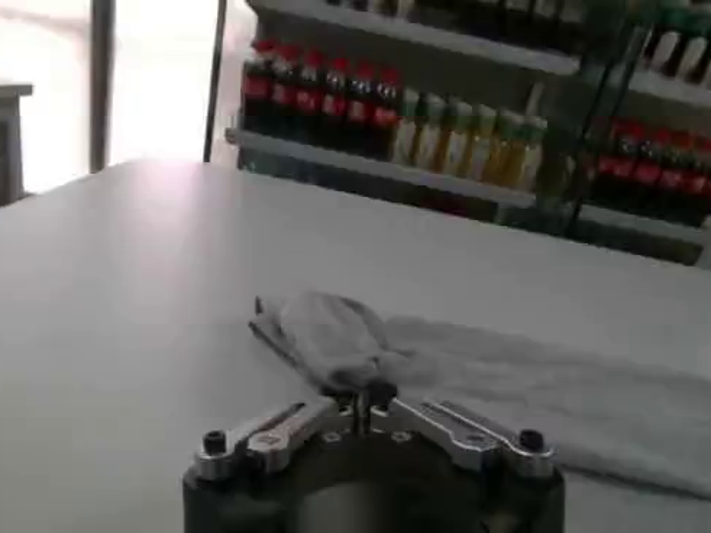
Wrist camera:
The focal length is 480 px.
[request] Which object, the spot at (590, 44) or the spot at (448, 78), has more distance to the camera?
1: the spot at (448, 78)
2: the spot at (590, 44)
[reply] 1
[request] Which object, the spot at (516, 32) or the spot at (606, 254), has more distance to the camera?
1: the spot at (516, 32)
2: the spot at (606, 254)
[reply] 1
[request] Which object, the spot at (527, 97) or the spot at (558, 352), has more distance to the camera?
1: the spot at (527, 97)
2: the spot at (558, 352)
[reply] 1
[request] what is distance of the spot at (623, 112) to the camera
1: 5 feet
2: 12 feet
3: 4 feet
4: 8 feet
[reply] 1
[request] What's the distance between the spot at (516, 32) and the spot at (448, 78)? Round it.
[reply] 1 foot
[request] Taking depth into account, what's the distance between the spot at (623, 112) and the spot at (558, 352)?
1: 5 feet
2: 10 feet
[reply] 1
